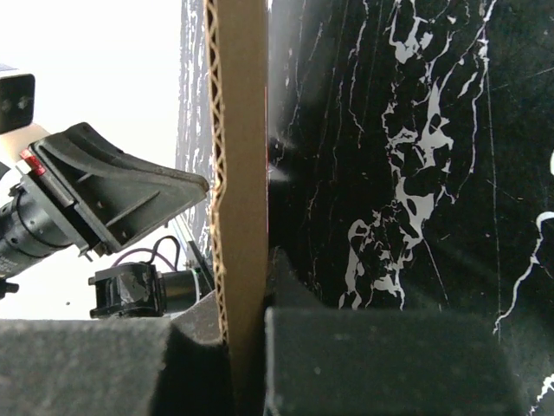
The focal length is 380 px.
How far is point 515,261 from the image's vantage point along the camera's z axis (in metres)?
0.15

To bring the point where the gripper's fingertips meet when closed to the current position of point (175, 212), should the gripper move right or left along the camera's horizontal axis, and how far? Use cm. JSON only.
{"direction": "left", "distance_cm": 7.7}

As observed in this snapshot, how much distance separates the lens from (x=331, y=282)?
0.27 metres

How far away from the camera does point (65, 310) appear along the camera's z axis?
76.2 cm

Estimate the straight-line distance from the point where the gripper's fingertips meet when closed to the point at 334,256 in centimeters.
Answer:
12.3

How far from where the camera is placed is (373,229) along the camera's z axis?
223 mm

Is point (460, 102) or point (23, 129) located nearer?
point (460, 102)

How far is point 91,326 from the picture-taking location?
0.111 feet

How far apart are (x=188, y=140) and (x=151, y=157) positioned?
157mm

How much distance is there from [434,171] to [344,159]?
7.4 centimetres

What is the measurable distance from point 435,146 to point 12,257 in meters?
0.33

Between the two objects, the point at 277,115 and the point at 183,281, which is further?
the point at 183,281

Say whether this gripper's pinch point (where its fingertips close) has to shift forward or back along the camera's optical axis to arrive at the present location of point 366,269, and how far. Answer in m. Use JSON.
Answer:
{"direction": "forward", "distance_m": 0.081}

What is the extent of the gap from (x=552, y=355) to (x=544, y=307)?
0.02 m

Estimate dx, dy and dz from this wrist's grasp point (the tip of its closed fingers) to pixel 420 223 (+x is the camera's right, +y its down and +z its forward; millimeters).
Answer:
(78, -11, 41)

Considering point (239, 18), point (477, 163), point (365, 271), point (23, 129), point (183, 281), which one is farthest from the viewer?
point (183, 281)

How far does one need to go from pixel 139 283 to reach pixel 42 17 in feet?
1.52

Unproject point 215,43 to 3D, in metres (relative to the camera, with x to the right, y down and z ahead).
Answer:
(-0.011, -0.029, 0.066)

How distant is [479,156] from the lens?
159 mm

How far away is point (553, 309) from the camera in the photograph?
13.4 cm

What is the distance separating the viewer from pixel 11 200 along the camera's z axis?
298mm

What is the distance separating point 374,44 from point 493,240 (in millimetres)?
129

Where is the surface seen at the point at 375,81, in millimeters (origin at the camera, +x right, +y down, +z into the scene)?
(57, -73, 217)

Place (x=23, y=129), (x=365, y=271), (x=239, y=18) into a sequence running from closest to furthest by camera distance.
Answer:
(x=239, y=18), (x=365, y=271), (x=23, y=129)

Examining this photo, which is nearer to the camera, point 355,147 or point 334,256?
point 355,147

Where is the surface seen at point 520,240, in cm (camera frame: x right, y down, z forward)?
(9.6, 1.3, 14.4)

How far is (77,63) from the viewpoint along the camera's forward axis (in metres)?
0.65
